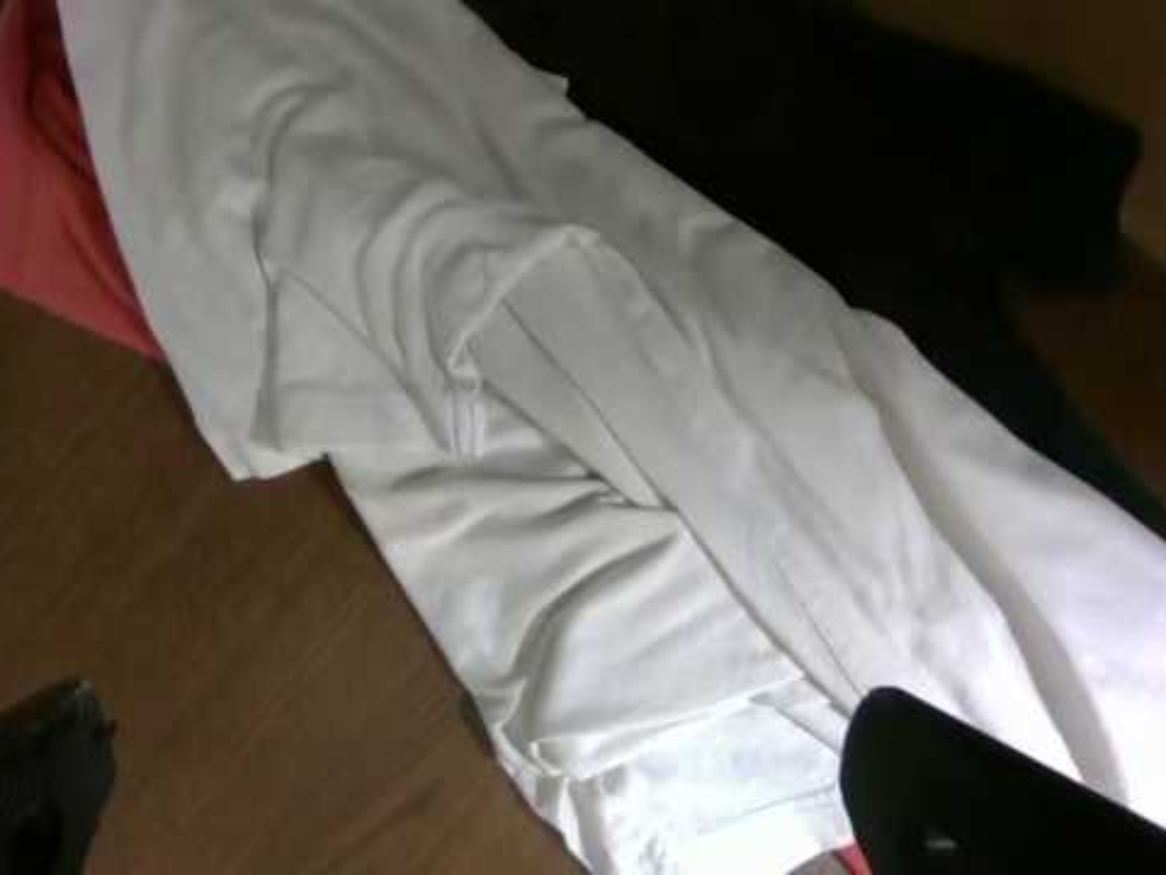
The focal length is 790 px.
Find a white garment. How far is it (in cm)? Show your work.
Position in the image: (712, 523)
Edge pixels: (462, 676), (788, 259)
Size in pixels = √((788 - 462)² + (676 - 259)²) = 529 px
True size ≈ 19.8 cm
Depth = focal length × true size / size in pixels = 790 × 19.8 / 529 = 29.6 cm
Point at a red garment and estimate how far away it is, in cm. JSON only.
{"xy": [49, 256], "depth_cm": 28.8}
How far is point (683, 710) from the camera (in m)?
0.284
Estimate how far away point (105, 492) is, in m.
0.294
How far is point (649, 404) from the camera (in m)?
0.276
